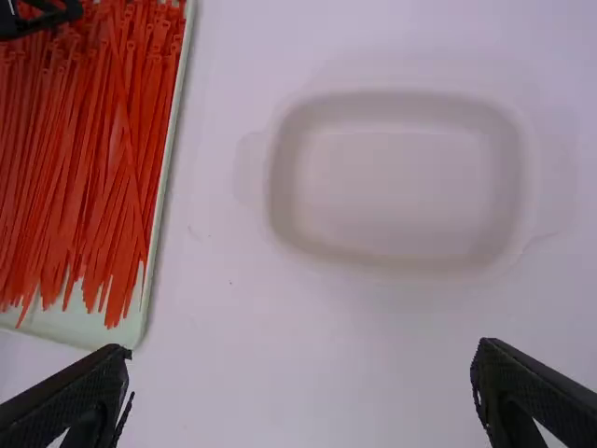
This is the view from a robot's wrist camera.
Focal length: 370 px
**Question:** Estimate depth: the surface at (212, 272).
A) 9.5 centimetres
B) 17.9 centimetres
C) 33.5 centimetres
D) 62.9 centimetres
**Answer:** C

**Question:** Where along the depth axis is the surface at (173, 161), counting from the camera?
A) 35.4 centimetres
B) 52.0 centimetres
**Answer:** A

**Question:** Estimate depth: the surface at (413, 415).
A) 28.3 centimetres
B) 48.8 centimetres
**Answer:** A

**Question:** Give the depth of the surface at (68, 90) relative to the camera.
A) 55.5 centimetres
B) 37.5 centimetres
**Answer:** B

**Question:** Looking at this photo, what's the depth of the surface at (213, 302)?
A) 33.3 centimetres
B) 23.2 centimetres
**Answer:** A

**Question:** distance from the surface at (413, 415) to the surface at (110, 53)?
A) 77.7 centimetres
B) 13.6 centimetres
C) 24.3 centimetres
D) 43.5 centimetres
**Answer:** D

